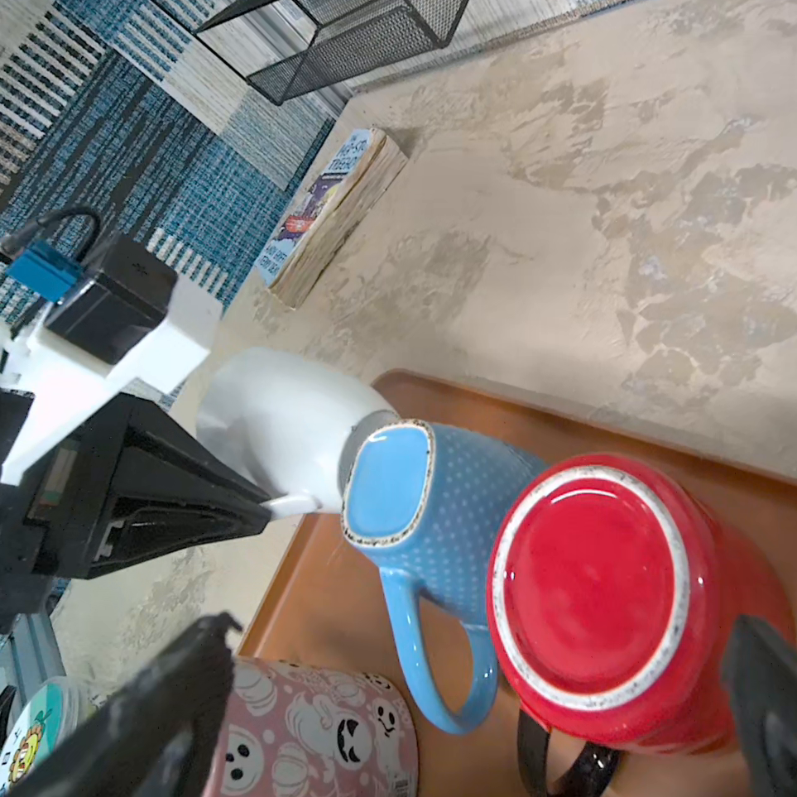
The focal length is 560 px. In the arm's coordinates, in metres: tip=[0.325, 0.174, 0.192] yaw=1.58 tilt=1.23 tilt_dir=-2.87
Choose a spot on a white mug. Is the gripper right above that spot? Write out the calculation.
White mug: at (286, 413)
Where the gripper would land: (672, 712)
Gap right in the picture ≈ -0.167 m
Gap up in the picture ≈ 0.135 m
Picture right, in the arm's axes = (cos(yaw), sin(yaw)) = (cos(1.58), sin(1.58)) = (-0.009, 1.000)
Picture up, in the arm's axes = (-sin(yaw), cos(yaw)) = (-1.000, -0.009)
Move = gap right × picture right + gap up × picture up = -0.167 × (-0.009, 1.000) + 0.135 × (-1.000, -0.009) = (-0.133, -0.168) m
Target = tip + move = (0.325, 0.174) + (-0.133, -0.168) = (0.192, 0.006) m
Distance to move = √((-0.133)² + (-0.168)²) = 0.214 m
Lined up (within 0.02 m)? 0.214 ≥ 0.02, so no
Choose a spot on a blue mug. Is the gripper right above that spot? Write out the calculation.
Blue mug: at (433, 500)
Where the gripper would land: (672, 712)
Gap right in the picture ≈ -0.070 m
Gap up in the picture ≈ 0.068 m
Picture right, in the arm's axes = (cos(yaw), sin(yaw)) = (cos(1.58), sin(1.58)) = (-0.009, 1.000)
Picture up, in the arm's axes = (-sin(yaw), cos(yaw)) = (-1.000, -0.009)
Move = gap right × picture right + gap up × picture up = -0.070 × (-0.009, 1.000) + 0.068 × (-1.000, -0.009) = (-0.067, -0.071) m
Target = tip + move = (0.325, 0.174) + (-0.067, -0.071) = (0.258, 0.103) m
Distance to move = √((-0.067)² + (-0.071)²) = 0.098 m
Lined up (within 0.02 m)? 0.098 ≥ 0.02, so no
